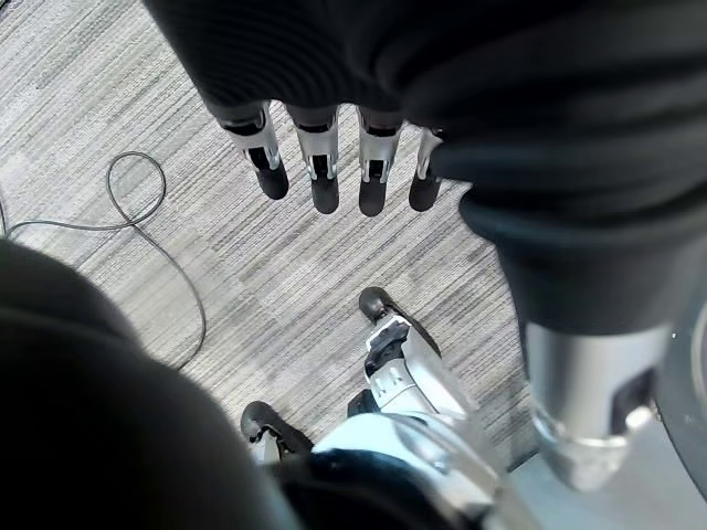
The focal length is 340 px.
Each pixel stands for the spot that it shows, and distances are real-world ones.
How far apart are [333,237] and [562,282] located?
20.67 inches

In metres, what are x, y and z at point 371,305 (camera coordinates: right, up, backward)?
(0.017, -0.035, -0.578)

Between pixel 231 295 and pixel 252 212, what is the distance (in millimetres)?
146

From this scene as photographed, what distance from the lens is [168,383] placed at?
0.290 ft

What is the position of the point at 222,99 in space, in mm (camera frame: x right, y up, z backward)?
(-35, 46, -87)

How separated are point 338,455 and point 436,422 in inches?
5.44

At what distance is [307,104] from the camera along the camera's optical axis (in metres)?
0.083

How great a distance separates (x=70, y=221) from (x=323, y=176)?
0.642m

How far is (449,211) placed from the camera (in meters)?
0.575

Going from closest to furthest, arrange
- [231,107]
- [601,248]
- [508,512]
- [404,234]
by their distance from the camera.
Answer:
[601,248] → [231,107] → [508,512] → [404,234]

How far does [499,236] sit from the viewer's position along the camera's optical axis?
2.86 inches

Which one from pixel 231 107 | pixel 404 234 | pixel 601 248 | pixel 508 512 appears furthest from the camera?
pixel 404 234

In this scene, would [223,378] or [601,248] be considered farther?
[223,378]

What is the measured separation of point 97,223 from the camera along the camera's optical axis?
58.9 centimetres

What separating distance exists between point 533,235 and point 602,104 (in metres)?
0.024

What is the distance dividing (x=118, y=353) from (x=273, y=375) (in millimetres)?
538

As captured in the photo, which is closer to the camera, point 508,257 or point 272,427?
point 508,257

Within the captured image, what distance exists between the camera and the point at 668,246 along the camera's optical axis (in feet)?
0.202

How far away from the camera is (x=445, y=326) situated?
1.933 feet

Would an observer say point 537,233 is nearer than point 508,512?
Yes

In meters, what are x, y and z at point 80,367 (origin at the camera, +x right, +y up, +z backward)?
(-0.061, -0.018, -0.075)

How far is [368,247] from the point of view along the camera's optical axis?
58.2cm

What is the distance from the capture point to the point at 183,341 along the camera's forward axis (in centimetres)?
59.3
